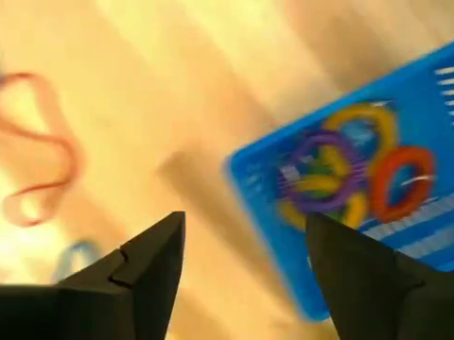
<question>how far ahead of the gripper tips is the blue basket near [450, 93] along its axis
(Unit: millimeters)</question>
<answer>99 millimeters.</answer>
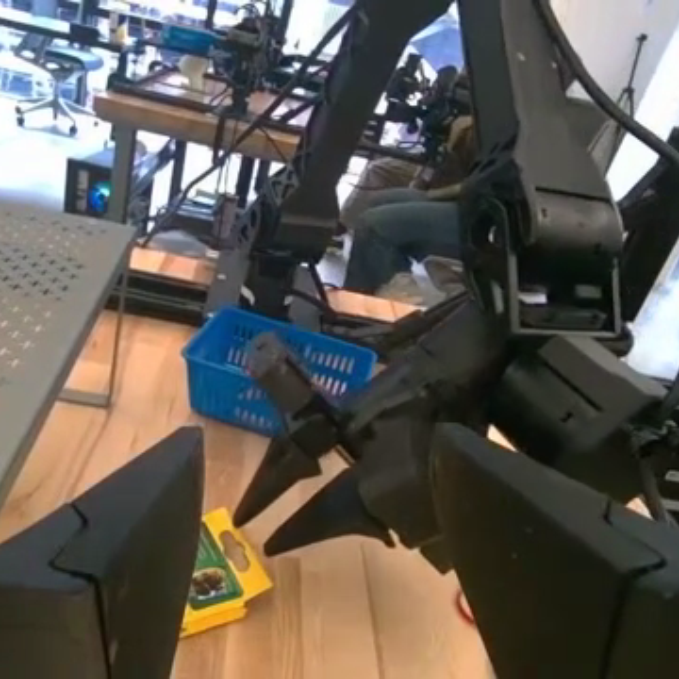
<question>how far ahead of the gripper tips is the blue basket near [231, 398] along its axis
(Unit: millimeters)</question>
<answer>361 millimeters.</answer>
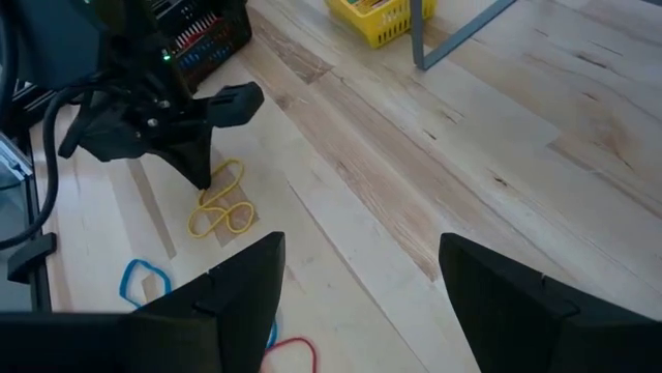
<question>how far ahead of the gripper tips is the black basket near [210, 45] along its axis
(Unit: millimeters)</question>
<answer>376 millimeters.</answer>
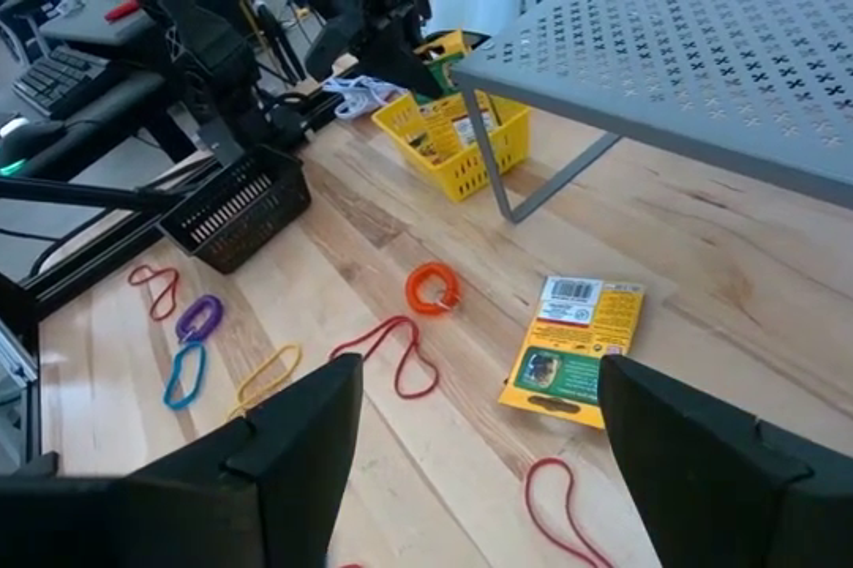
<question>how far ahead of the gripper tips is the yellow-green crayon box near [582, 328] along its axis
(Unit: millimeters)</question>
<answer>225 millimeters.</answer>
